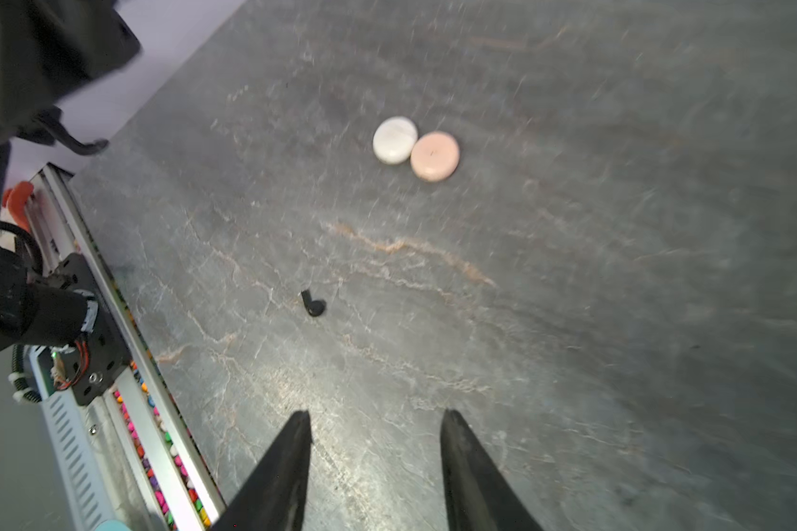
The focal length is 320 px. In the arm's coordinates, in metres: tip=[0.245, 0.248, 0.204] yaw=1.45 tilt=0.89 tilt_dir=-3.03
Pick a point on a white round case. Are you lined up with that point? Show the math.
White round case: pixel (394, 139)
Going straight down, the gripper lands at: (435, 406)
Offset right in the image: about -0.026 m
Offset up in the image: about 0.247 m
Image right, in the arm's axes = (cos(yaw), sin(yaw)) = (cos(1.45), sin(1.45)) = (0.121, 0.993)
Image up, in the arm's axes = (-sin(yaw), cos(yaw)) = (-0.993, 0.121)
Move = offset right * image right + offset up * image up = -0.026 * (0.121, 0.993) + 0.247 * (-0.993, 0.121) = (-0.248, 0.004) m
New position = tip + move = (0.245, 0.248) + (-0.248, 0.004) = (-0.003, 0.252) m
Distance to move = sqrt((-0.248)^2 + 0.004^2) = 0.248 m
Lined up (within 0.02 m)? 0.248 >= 0.02, so no
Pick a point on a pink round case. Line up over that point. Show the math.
Pink round case: pixel (435, 155)
Going straight down, the gripper lands at: (435, 406)
Offset right in the image: about 0.016 m
Offset up in the image: about 0.218 m
Image right, in the arm's axes = (cos(yaw), sin(yaw)) = (cos(1.45), sin(1.45)) = (0.121, 0.993)
Image up, in the arm's axes = (-sin(yaw), cos(yaw)) = (-0.993, 0.121)
Move = offset right * image right + offset up * image up = 0.016 * (0.121, 0.993) + 0.218 * (-0.993, 0.121) = (-0.215, 0.042) m
New position = tip + move = (0.245, 0.248) + (-0.215, 0.042) = (0.030, 0.290) m
Distance to move = sqrt((-0.215)^2 + 0.042^2) = 0.219 m
Lined up before moving (within 0.02 m)? 0.219 >= 0.02, so no
